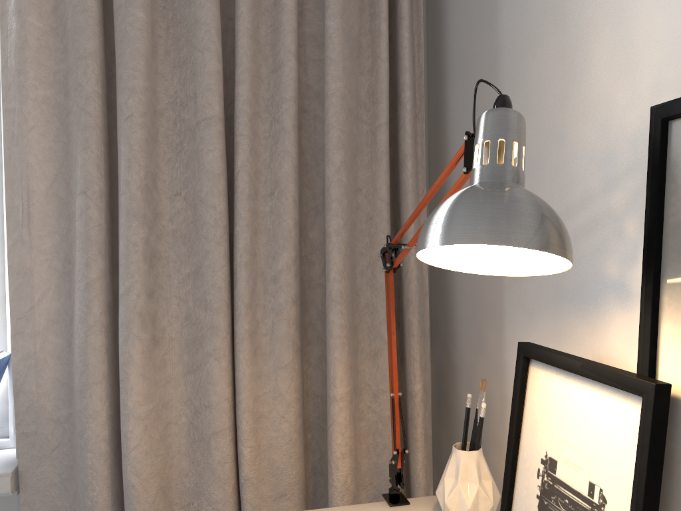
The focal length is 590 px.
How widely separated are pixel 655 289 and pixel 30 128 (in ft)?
3.53

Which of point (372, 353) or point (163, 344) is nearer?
point (163, 344)

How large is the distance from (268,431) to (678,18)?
0.96 meters

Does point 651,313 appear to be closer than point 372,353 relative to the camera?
Yes

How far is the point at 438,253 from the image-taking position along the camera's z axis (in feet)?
2.32

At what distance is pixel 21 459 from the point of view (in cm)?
114

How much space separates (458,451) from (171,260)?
25.5 inches

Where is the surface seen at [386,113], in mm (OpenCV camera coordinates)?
(96, -294, 1237)

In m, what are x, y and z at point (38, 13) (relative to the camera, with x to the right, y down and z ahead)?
(-0.57, -0.45, 1.12)

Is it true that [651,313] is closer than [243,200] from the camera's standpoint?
Yes

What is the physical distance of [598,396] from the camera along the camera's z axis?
26.2 inches

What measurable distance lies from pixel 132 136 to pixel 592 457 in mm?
914

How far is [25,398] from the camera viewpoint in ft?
3.72

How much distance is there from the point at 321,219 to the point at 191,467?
0.57 metres

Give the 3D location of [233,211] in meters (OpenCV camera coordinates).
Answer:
(-0.23, -0.09, 1.24)

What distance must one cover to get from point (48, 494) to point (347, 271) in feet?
2.39

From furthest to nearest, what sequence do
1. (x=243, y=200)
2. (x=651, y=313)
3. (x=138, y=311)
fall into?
(x=243, y=200) → (x=138, y=311) → (x=651, y=313)

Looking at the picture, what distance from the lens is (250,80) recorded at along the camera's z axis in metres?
1.18

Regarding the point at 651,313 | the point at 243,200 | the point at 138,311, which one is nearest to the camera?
the point at 651,313

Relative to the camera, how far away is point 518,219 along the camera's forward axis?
0.57 metres

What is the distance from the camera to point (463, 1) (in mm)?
1193

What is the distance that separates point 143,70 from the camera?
3.63 ft

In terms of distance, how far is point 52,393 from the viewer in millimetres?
1143
